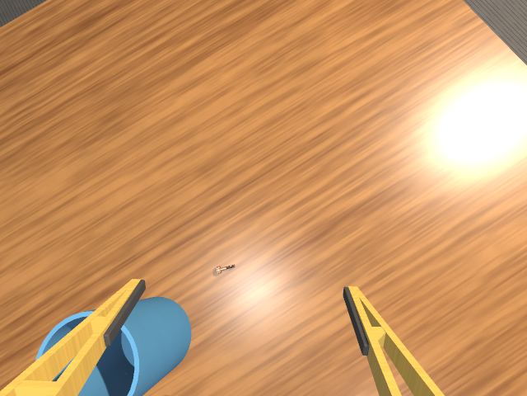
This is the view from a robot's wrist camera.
**Is the mug at x=151, y=343 beyond where the jaws end up after a 0.022 metres advance along their pointing direction? (yes/no)**
yes

**Straight-line distance, gripper fingertips to the bolt at x=224, y=268? Give it in m.**
The gap is 0.172 metres.

**Identify the one nearer the gripper fingertips: the point at x=184, y=82 or the point at x=156, y=232.**
It would be the point at x=156, y=232.

**Quick one: gripper-relative move to the point at x=515, y=147, all three components? Give it in m.**
Go 0.244 metres to the right, 0.023 metres up and 0.198 metres forward.

